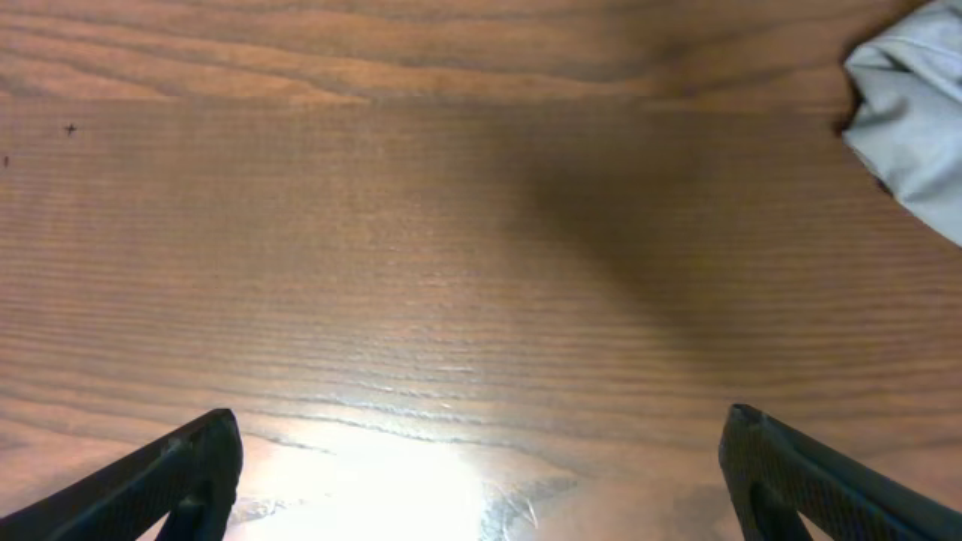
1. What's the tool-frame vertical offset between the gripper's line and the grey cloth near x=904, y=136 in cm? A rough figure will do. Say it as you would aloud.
up: four centimetres
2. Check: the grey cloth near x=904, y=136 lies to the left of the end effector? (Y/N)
N
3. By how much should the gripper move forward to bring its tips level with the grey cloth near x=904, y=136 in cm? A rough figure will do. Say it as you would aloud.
fifteen centimetres
